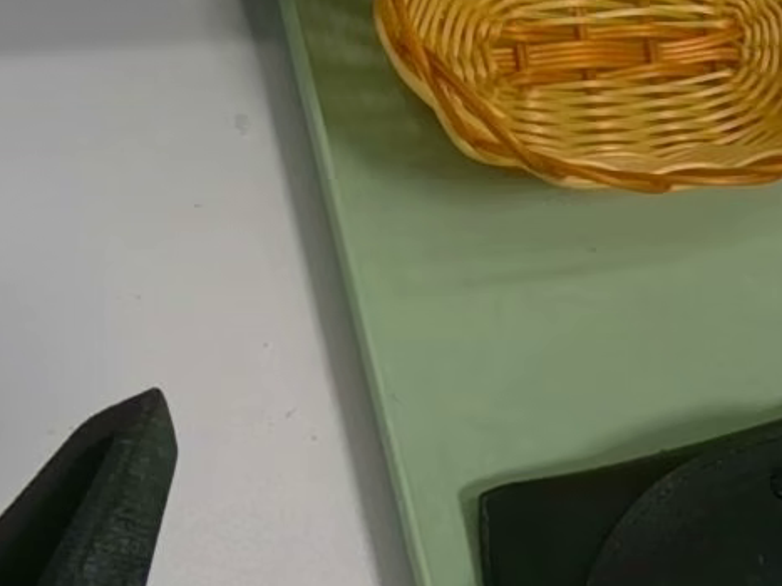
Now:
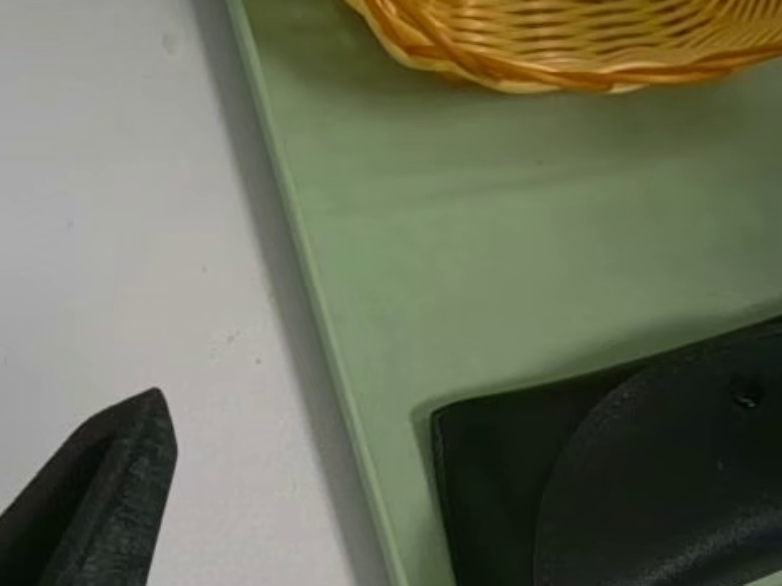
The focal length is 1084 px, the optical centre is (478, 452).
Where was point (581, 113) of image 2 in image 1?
[636, 211]
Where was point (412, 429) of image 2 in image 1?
[460, 510]
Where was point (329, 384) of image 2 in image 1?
[381, 461]
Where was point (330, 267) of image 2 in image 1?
[387, 346]
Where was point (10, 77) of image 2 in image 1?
[89, 154]
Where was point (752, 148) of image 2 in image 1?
out of view
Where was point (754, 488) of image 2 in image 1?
out of view
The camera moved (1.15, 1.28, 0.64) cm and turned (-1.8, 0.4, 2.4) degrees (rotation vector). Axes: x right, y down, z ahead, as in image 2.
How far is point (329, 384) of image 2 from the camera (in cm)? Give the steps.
In image 1: (381, 461)
Lens distortion: small
Corrected for the turn = (381, 461) rotated by (1.8, -0.4, -2.4) degrees = (373, 431)
Parallax in y = 431 - 384 = 47 px
Pixels from centre = 431 - 452 = -21 px
Depth = (focal length * move down - pixels from centre * move ahead) / parallax = (1084 * 1.28 - (-21) * 0.64) / 47 = (1387.52 - (-13.44)) / 47 = 1400.96 / 47 = 29.8 cm
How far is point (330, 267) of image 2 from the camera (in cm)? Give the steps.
In image 1: (387, 346)
Lens distortion: small
Corrected for the turn = (387, 346) rotated by (1.8, -0.4, -2.4) degrees = (374, 316)
Parallax in y = 316 - 267 = 49 px
Pixels from centre = 316 - 452 = -136 px
Depth = (focal length * move down - pixels from centre * move ahead) / parallax = (1084 * 1.28 - (-136) * 0.64) / 49 = (1387.52 - (-87.04)) / 49 = 1474.56 / 49 = 30.1 cm
